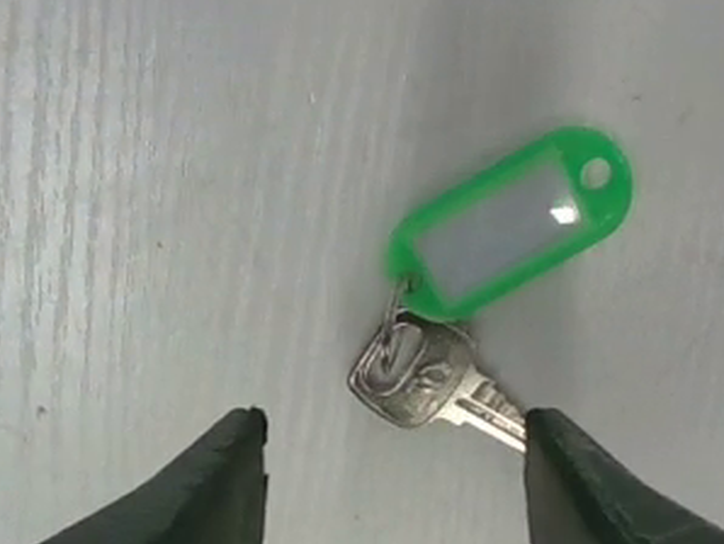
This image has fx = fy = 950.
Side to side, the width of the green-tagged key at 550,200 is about 2.2 cm.
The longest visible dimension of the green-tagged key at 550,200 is 4.7 cm.
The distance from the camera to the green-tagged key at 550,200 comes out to 17.5 cm.
